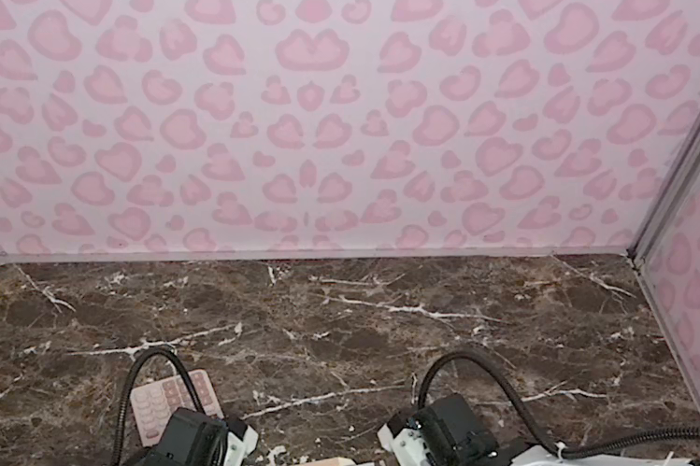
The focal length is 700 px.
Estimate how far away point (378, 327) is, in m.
1.13
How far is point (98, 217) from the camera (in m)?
1.21
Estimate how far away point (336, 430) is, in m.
1.01
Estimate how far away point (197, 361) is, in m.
1.09
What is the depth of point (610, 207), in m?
1.21
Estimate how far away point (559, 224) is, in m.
1.23
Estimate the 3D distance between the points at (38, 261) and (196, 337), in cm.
34.4
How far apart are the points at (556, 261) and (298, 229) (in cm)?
45.7
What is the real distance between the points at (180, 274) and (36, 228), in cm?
26.6
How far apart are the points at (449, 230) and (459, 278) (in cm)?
9.6
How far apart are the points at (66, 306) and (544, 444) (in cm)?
79.6
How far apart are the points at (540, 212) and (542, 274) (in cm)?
10.7
